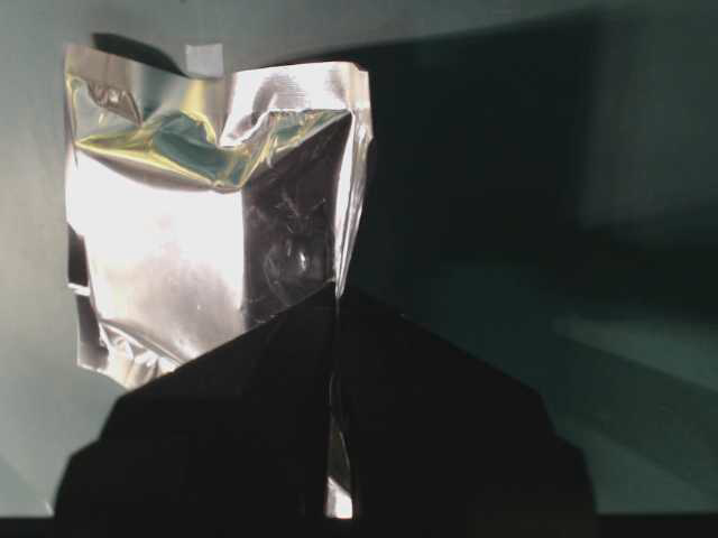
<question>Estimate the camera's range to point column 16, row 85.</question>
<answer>Depth: 297 millimeters.</answer>
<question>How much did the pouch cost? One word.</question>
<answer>Unknown</answer>
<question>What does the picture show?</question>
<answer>A shiny, crinkled silver pouch lies on a dull green surface, with the dark shape of a gripper in front of it and deep shadow to the right.</answer>
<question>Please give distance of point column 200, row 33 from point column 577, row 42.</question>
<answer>My estimate is 115 millimeters.</answer>
